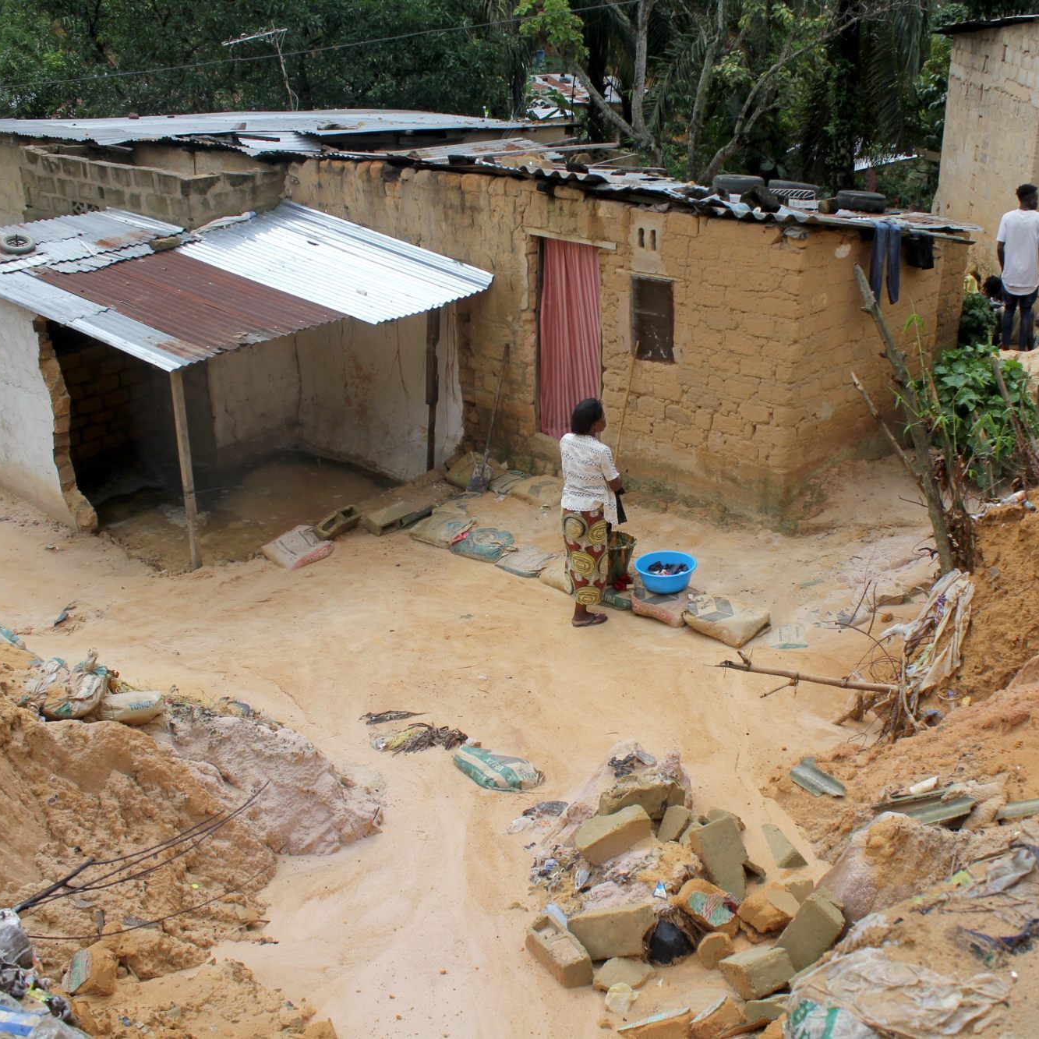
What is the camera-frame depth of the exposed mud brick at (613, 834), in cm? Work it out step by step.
Edges: (577, 850), (647, 813)
True size across the view ≈ 33.6 cm
Size in pixels = √((647 - 577)² + (850 - 813)²) = 79 px
Focal length ≈ 1150 px
Depth = focal length · true size / size in pixels = 1150 · 33.6 / 79 = 489.1 cm
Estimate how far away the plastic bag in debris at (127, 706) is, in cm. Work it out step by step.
Edges: (99, 708), (165, 708)
True size across the view ≈ 29.4 cm
Size in pixels = 165 - 99 = 66 px
Depth = focal length · true size / size in pixels = 1150 · 29.4 / 66 = 512.3 cm
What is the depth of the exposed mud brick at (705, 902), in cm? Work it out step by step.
Edges: (681, 888), (738, 926)
True size across the view ≈ 26.6 cm
Size in pixels = √((738 - 681)² + (926 - 888)²) = 69 px
Depth = focal length · true size / size in pixels = 1150 · 26.6 / 69 = 443.3 cm
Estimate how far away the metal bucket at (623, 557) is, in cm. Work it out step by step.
Edges: (625, 532), (612, 584)
True size across the view ≈ 38.0 cm
Size in pixels = √((625 - 612)² + (584 - 532)²) = 54 px
Depth = focal length · true size / size in pixels = 1150 · 38.0 / 54 = 809.3 cm
